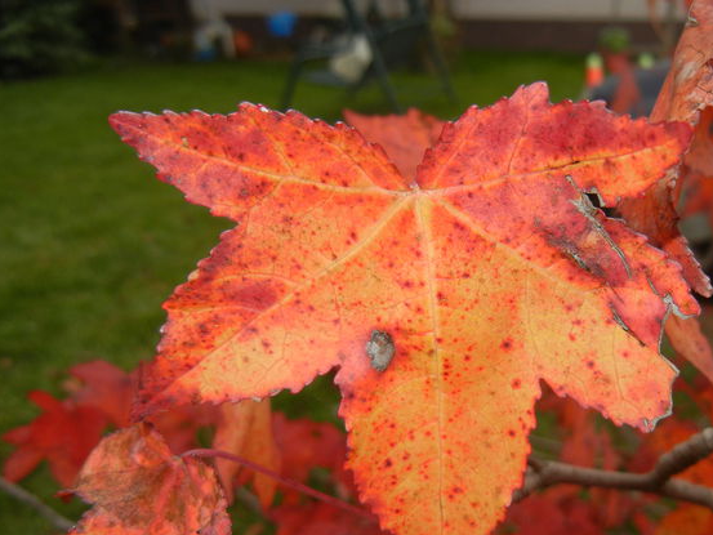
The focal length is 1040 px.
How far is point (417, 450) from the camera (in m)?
0.21
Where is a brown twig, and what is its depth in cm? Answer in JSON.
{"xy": [712, 498], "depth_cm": 28.3}
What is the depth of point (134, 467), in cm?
23.1
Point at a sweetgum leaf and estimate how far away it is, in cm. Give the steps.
Position in the image: (420, 290)
Endpoints: (199, 264), (694, 311)
Size in pixels = sqrt((694 - 199)^2 + (311 - 264)^2) = 497 px
Real size: about 10.5 cm
Depth = focal length * real size / size in pixels = 1040 * 10.5 / 497 = 22.0 cm
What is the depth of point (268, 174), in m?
0.22
